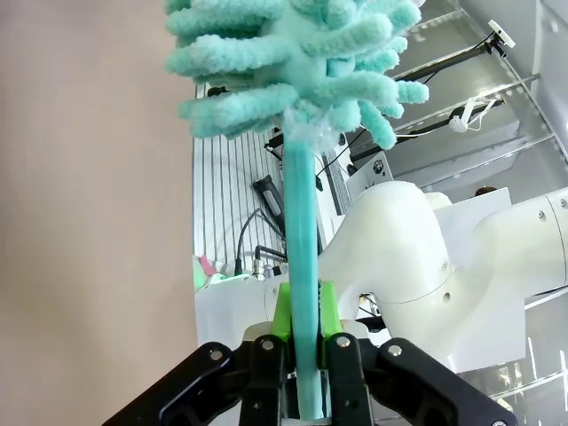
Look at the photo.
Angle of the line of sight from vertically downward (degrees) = 66
